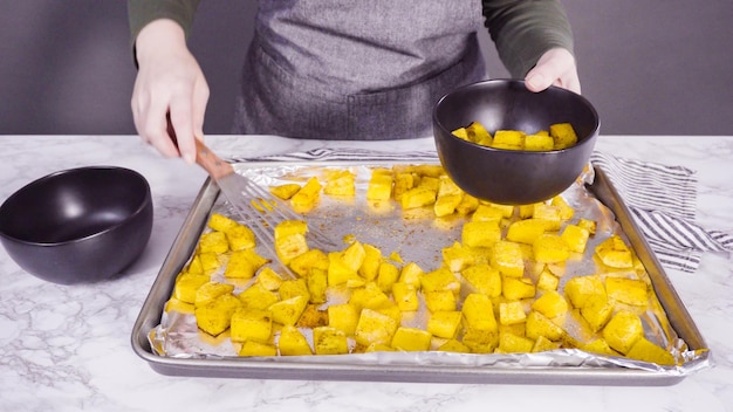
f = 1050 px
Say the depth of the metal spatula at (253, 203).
about 38.8 inches
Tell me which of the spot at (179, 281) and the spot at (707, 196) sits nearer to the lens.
the spot at (179, 281)
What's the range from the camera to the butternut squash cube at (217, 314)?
about 33.5 inches
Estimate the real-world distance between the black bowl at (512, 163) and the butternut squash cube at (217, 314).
about 10.6 inches
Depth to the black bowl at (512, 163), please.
about 33.4 inches
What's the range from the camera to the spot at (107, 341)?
about 34.2 inches
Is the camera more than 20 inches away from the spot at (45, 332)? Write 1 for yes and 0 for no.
1
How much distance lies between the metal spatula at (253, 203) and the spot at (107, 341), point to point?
about 7.7 inches
